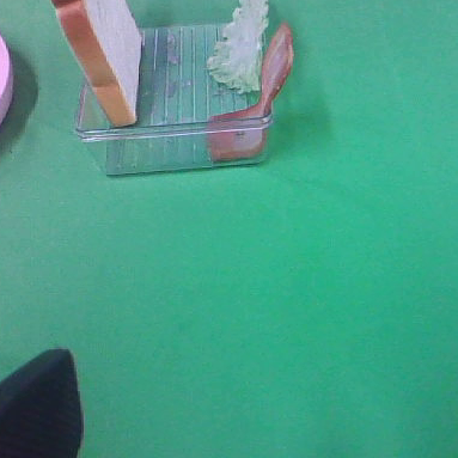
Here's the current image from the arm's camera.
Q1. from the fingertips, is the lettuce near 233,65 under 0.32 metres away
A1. no

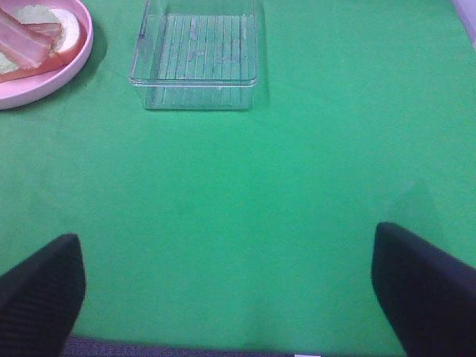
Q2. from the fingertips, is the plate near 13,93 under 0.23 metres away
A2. no

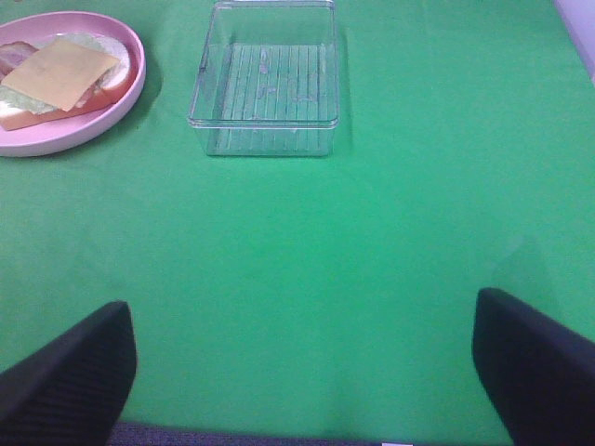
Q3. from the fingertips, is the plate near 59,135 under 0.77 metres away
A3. yes

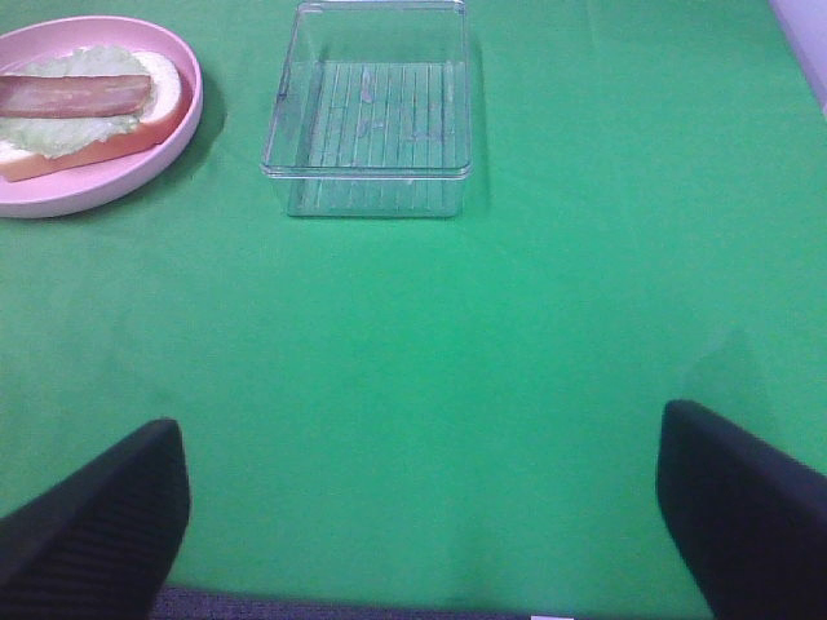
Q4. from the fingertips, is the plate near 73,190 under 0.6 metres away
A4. yes

